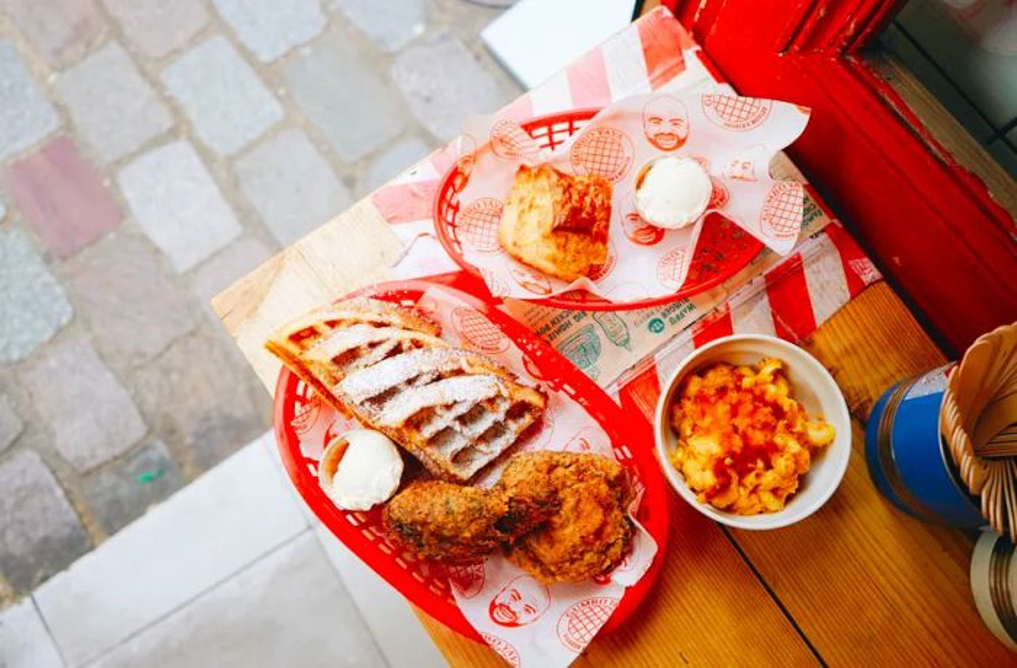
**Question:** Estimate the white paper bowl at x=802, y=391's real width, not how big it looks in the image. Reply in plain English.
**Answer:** I'd estimate 113 mm.

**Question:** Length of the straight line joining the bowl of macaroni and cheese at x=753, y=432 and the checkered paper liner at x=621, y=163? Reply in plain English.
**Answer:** Approximately 191 mm.

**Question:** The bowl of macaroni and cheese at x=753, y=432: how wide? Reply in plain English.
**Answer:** Looks like 116 mm.

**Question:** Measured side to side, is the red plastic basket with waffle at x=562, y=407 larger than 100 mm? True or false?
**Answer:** true

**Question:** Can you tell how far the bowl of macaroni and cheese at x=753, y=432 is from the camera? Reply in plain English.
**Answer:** 626 mm, roughly.

